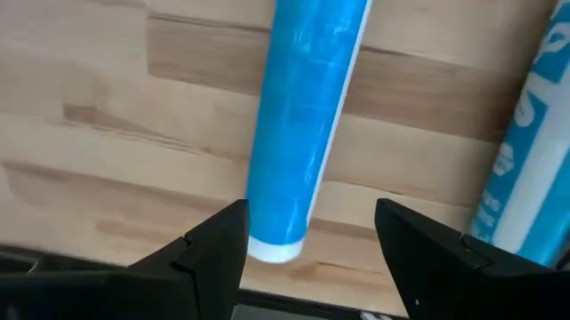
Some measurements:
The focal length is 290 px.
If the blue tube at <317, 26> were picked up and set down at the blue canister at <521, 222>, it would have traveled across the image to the right.
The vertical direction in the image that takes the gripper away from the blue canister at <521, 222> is up.
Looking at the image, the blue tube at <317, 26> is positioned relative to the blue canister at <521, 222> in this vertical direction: up.
